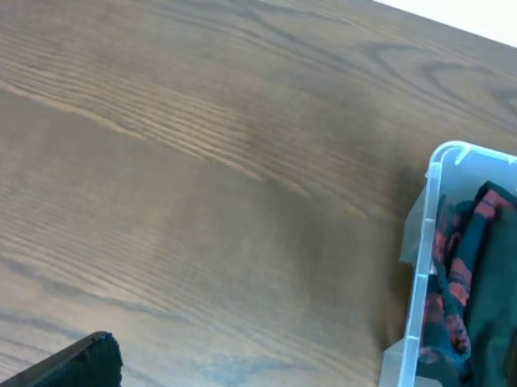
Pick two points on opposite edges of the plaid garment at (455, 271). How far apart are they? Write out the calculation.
Physical size ≈ 16.8 cm
Endpoints: (421, 360), (491, 183)
Apparent size = sqrt((491 - 421)^2 + (360 - 183)^2) = 190 px
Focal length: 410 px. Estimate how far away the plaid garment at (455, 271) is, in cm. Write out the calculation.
Distance from the camera = focal length * physical size / apparent size = 410 * 16.8 / 190 = 36.3 cm
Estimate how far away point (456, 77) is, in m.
0.584
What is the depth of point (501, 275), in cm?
32.4
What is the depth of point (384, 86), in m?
0.567
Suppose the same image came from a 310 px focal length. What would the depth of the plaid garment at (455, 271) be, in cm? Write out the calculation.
Distance from the camera = focal length * physical size / apparent size = 310 * 16.8 / 190 = 27.4 cm
